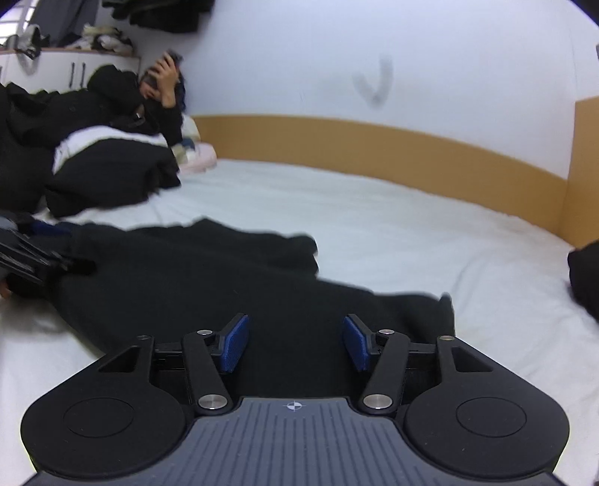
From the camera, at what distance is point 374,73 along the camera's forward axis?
2.496 feet

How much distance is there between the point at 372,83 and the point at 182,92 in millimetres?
842

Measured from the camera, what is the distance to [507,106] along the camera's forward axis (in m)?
0.601

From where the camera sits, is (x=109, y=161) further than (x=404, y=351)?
Yes

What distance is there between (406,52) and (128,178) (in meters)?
0.889

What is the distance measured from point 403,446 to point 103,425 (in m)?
0.062

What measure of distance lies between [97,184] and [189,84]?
0.928 metres

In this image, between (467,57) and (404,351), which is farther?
(467,57)

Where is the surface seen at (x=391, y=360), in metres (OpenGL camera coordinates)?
(0.026, -0.031, -0.078)

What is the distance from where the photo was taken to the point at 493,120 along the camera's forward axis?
641 mm

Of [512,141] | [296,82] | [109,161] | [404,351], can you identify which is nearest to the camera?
[404,351]

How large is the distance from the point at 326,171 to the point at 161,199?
1.730ft

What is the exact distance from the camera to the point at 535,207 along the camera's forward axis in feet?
2.069

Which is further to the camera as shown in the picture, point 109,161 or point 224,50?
point 224,50

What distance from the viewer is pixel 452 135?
0.724 meters

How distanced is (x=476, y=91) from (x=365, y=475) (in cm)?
97.2

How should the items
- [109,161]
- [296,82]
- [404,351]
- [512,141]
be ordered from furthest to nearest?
1. [296,82]
2. [512,141]
3. [109,161]
4. [404,351]

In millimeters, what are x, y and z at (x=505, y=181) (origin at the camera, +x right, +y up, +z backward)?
(610, 228, -661)

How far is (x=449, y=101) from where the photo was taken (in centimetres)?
68.8

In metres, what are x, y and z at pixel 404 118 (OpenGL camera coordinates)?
(0.323, 0.443, -0.774)

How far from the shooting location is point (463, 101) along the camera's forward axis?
2.192ft

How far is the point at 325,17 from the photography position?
0.739 metres

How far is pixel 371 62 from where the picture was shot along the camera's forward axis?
75.0 centimetres
